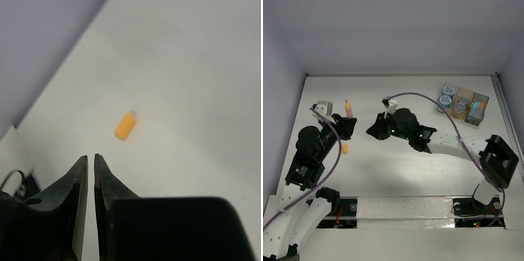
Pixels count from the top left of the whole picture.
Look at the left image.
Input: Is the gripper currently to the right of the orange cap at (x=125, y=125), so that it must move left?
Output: No.
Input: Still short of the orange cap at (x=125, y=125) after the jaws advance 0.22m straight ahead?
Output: No.
